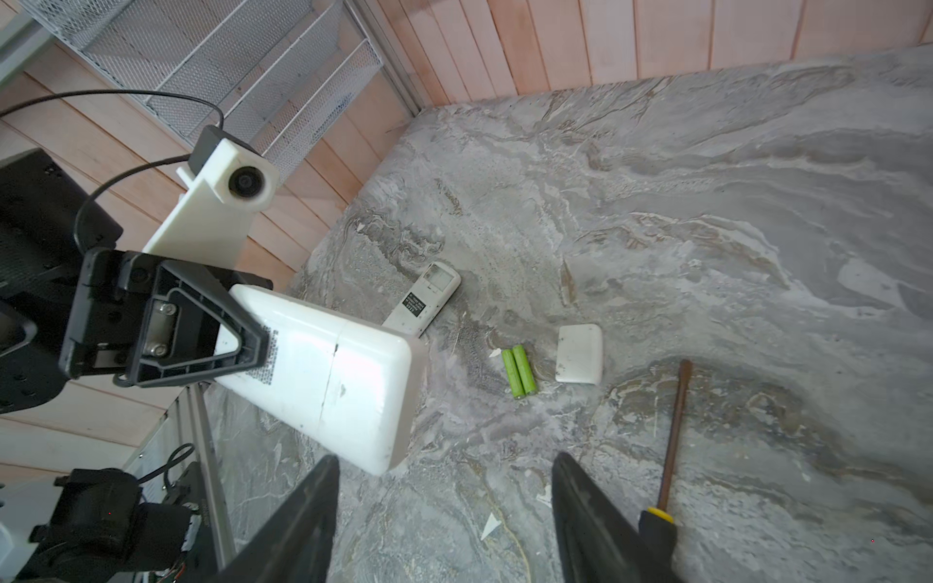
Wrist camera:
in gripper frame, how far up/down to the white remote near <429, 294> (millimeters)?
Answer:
Down by 96mm
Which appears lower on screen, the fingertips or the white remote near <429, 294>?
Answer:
The fingertips
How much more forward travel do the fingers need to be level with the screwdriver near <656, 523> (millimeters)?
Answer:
48mm
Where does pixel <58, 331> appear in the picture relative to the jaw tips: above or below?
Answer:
Above
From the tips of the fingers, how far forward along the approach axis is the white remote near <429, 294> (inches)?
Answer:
11in
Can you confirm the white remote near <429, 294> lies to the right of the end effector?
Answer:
No
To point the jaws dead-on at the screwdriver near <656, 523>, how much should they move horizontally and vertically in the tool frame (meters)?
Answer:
Right by 0.13m / down by 0.11m
